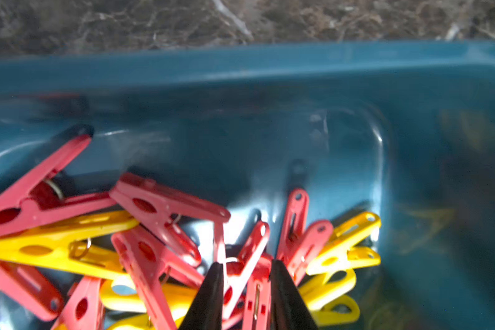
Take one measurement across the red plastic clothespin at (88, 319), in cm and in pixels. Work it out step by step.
Physical size: about 2.1 cm
Endpoints: (64, 307), (102, 327)
Size in pixels = sqrt((102 - 64)^2 + (327 - 307)^2) = 43 px
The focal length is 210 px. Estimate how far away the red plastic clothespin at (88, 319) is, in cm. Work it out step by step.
Distance = focal length * physical size / size in pixels = 210 * 2.1 / 43 = 10.3 cm
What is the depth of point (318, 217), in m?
0.134
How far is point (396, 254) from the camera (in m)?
0.140
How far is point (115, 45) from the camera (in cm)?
9.4
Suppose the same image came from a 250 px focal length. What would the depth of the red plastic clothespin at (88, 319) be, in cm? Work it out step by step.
Distance = focal length * physical size / size in pixels = 250 * 2.1 / 43 = 12.2 cm
